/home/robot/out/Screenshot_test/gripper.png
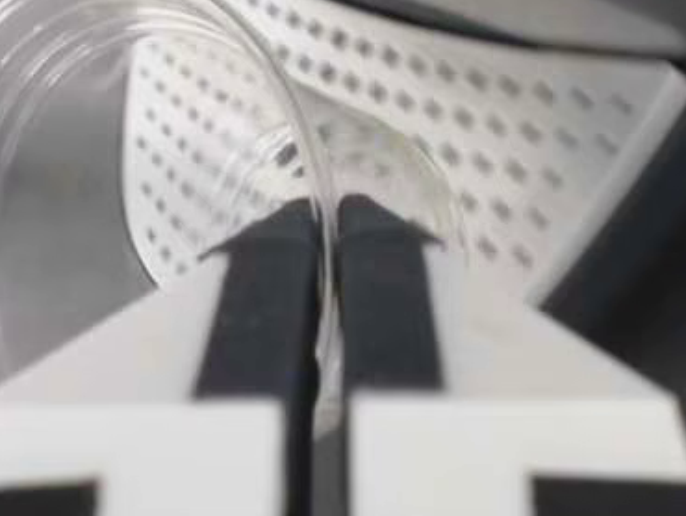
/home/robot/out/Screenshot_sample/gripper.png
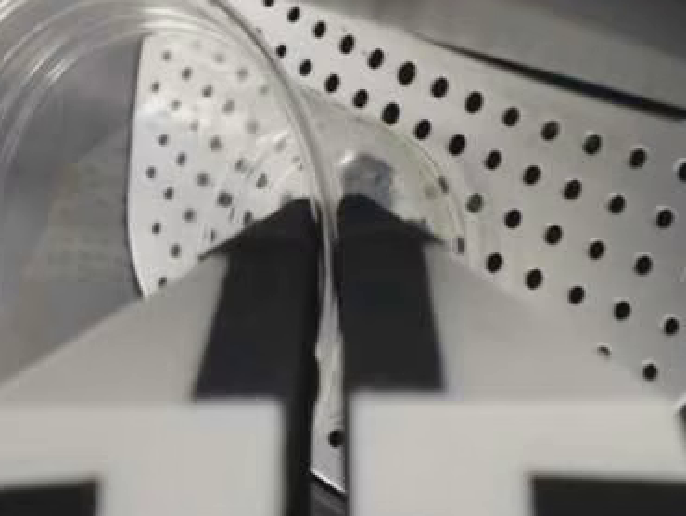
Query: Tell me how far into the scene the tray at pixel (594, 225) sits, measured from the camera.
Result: Close to 210 millimeters.
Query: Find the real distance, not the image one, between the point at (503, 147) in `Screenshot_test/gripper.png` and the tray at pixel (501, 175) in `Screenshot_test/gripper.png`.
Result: They're about 6 millimeters apart.
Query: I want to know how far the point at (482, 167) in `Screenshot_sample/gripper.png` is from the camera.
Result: The point at (482, 167) in `Screenshot_sample/gripper.png` sits about 226 millimeters away.
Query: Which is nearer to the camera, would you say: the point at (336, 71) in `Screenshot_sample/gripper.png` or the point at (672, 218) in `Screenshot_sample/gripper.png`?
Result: The point at (672, 218) in `Screenshot_sample/gripper.png`, it seems.
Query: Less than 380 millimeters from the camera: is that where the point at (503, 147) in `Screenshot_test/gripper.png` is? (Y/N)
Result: Y
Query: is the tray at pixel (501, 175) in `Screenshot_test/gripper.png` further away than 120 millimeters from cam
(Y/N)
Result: Y
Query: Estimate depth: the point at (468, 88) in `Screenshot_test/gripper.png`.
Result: The point at (468, 88) in `Screenshot_test/gripper.png` sits about 261 millimeters away.
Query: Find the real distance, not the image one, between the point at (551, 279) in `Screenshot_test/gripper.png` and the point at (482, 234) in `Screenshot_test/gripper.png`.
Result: Roughly 19 millimeters.
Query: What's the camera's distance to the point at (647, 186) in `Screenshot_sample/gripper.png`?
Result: Somewhere near 203 millimeters.
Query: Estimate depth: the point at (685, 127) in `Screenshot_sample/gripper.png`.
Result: 200 millimeters.
